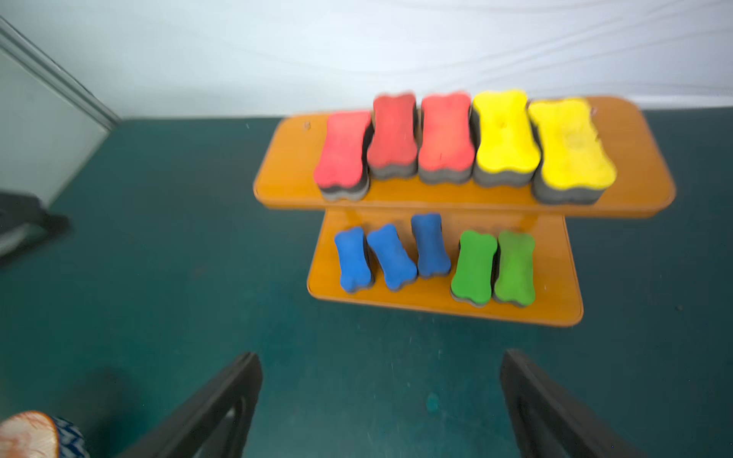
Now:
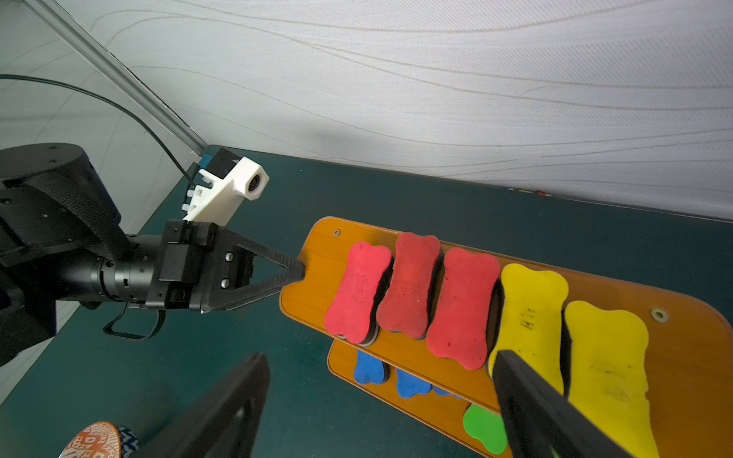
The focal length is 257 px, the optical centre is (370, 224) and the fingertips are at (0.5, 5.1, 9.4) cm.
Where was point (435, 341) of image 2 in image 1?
[427, 158]
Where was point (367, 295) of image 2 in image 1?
[354, 147]
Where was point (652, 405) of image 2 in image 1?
[601, 143]
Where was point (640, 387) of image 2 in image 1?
[591, 136]
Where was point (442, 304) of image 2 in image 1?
[427, 133]
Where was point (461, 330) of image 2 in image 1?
[448, 145]
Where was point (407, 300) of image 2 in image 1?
[394, 139]
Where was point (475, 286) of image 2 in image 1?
[453, 114]
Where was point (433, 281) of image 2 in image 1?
[414, 121]
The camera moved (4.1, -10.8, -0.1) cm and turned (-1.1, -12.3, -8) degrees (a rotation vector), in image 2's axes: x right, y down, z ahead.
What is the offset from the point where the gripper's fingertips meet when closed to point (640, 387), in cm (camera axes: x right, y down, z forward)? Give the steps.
In image 1: (591, 136)
Lens distortion: small
Corrected for the turn = (591, 136) rotated by (1.1, 12.3, 8) degrees = (728, 151)
Shift in y = 151 - 387 = -236 px
Pixels from centre = 151 - 224 = -73 px
Depth = (focal length * move down - pixels from centre * move ahead) / shift = (257 * (-10.8) - (-73) * (-0.1)) / (-236) = (-2775.6 - 7.3) / (-236) = -2782.9 / (-236) = 11.8 cm
Right of the camera: about 12.4 cm
Down from the camera: about 7.0 cm
Offset = (right, down, depth) - fingertips = (12.4, 7.0, 11.8) - (0.5, 5.1, 9.4) = (11.9, 1.9, 2.4) cm
Would closing now pinch that exact spot? no
